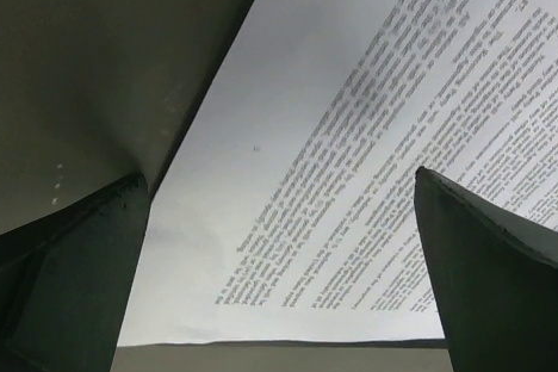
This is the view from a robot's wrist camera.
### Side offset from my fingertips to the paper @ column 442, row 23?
right by 0.056 m

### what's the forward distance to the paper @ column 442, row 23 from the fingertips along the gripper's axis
around 0.043 m

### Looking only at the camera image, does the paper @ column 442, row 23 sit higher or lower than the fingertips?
higher

